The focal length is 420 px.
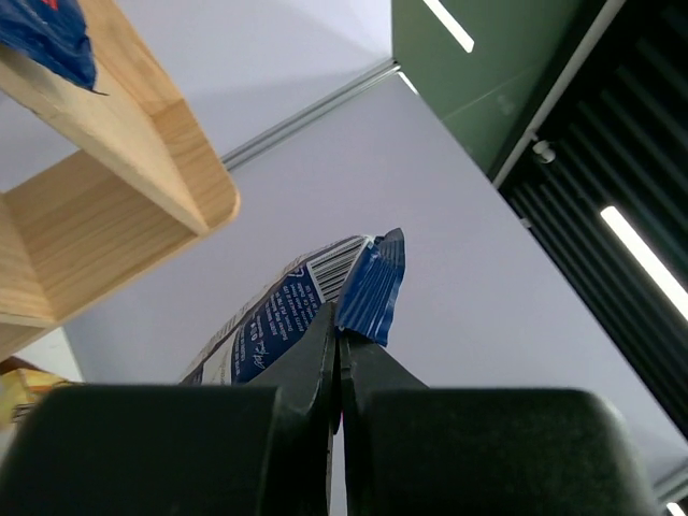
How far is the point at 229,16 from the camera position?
680 millimetres

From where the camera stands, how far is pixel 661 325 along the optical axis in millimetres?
2292

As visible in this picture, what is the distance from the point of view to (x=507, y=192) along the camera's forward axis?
291.2 centimetres

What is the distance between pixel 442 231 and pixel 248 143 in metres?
0.488

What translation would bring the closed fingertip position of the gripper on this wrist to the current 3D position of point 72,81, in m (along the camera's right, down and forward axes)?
(-0.172, -0.134, 0.114)

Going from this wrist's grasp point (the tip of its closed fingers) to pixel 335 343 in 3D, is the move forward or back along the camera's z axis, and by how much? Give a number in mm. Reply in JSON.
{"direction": "back", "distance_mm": 42}

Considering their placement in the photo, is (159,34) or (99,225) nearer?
(99,225)

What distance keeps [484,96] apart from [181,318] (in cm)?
161.7

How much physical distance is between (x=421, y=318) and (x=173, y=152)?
56.0 cm

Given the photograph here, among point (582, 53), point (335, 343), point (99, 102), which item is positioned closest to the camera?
point (335, 343)

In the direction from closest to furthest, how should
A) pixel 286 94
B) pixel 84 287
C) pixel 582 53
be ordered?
1. pixel 84 287
2. pixel 286 94
3. pixel 582 53

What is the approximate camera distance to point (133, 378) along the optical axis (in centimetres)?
89.4

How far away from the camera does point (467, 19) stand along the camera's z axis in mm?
1364

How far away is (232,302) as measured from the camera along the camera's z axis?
915 millimetres

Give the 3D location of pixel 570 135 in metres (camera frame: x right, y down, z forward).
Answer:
(1.169, -0.656, 2.163)

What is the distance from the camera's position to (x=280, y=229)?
3.099ft

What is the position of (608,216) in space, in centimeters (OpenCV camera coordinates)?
(139.3, -24.0, 219.7)

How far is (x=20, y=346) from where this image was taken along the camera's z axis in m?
0.501

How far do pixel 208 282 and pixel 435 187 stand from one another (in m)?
0.547

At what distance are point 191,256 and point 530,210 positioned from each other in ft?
8.095

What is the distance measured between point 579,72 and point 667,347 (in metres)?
1.605

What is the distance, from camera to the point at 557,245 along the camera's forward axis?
2760mm

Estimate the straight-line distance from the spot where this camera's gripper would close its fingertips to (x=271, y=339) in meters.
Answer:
0.028

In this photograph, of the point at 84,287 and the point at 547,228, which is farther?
the point at 547,228

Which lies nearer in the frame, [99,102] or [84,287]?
[99,102]

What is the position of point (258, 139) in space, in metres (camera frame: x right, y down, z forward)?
(-0.203, -0.286, 0.975)

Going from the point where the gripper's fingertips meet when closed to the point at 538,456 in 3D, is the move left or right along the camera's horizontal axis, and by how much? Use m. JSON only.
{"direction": "right", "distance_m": 0.016}
